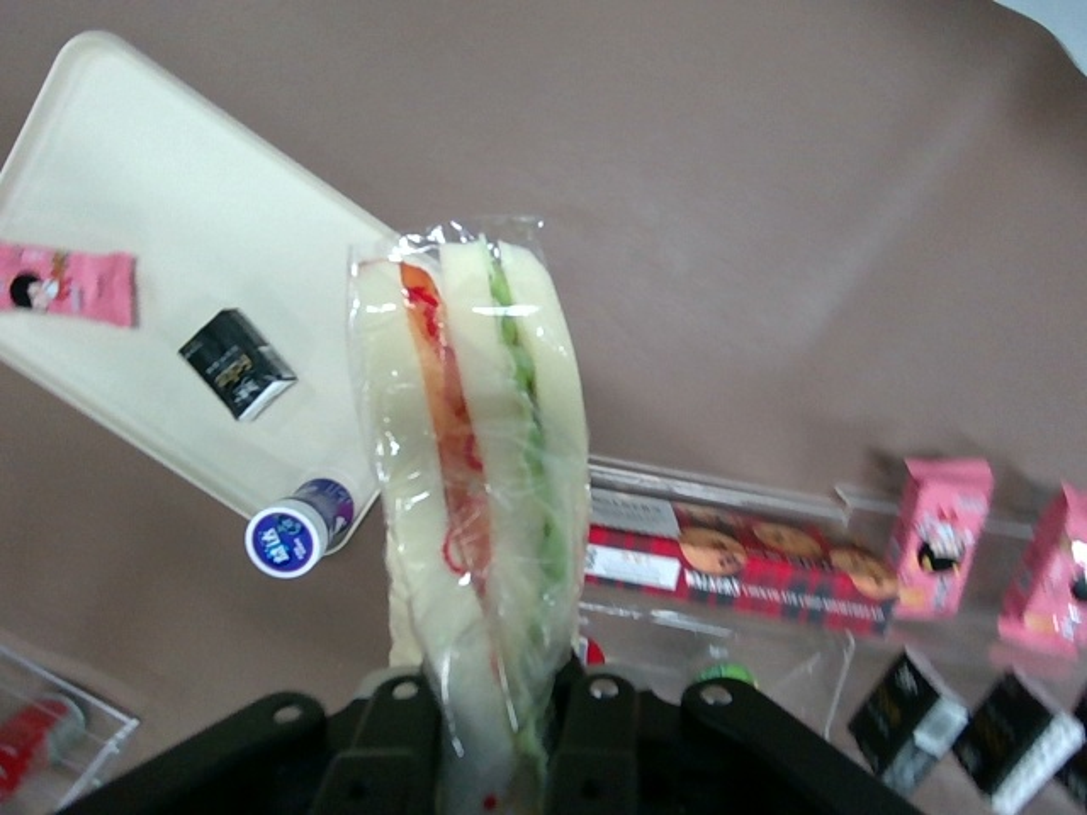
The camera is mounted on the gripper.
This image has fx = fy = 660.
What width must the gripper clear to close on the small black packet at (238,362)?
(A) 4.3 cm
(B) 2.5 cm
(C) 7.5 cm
(C) 7.5 cm
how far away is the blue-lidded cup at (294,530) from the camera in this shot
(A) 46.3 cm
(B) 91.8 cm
(A) 46.3 cm
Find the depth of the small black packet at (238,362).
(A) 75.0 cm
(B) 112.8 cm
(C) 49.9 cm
(C) 49.9 cm
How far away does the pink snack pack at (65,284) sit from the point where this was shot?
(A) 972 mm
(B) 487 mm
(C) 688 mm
(B) 487 mm
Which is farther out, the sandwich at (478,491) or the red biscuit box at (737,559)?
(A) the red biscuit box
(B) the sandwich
(A) the red biscuit box
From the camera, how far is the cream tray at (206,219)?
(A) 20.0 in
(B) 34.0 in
(A) 20.0 in
